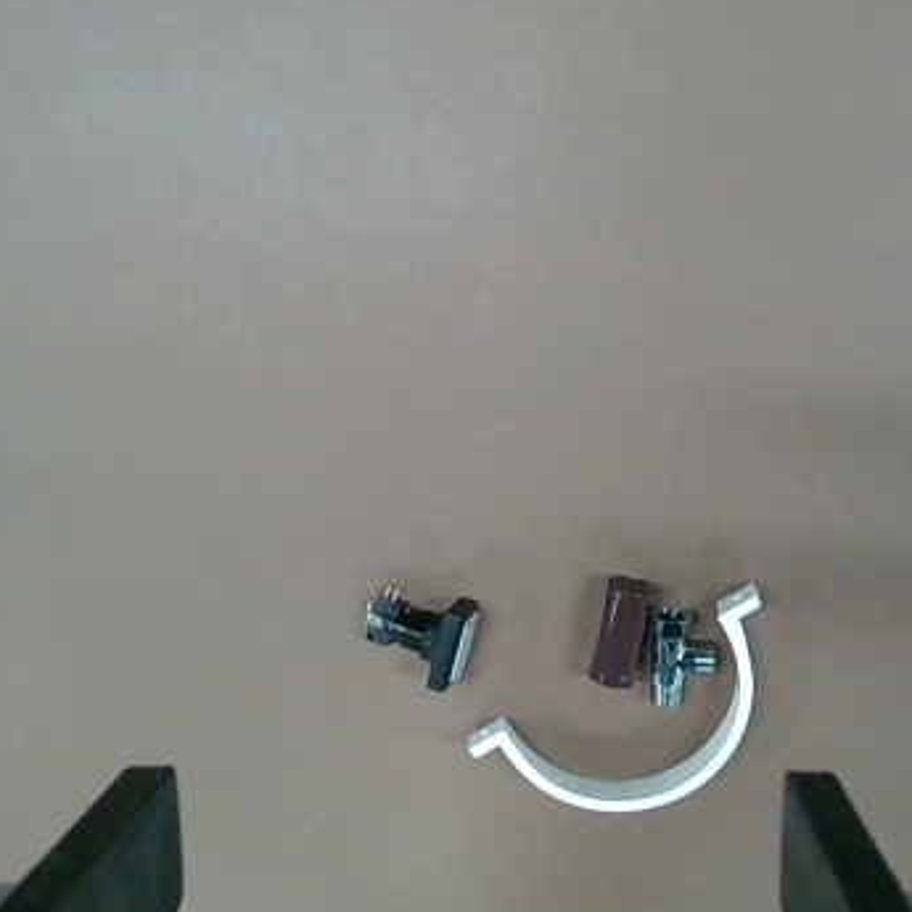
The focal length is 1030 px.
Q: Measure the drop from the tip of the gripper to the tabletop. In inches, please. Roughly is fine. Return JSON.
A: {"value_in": 17}
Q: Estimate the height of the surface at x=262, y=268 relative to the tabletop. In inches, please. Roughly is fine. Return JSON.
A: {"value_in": 0}
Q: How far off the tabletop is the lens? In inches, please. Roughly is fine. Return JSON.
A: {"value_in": 23}
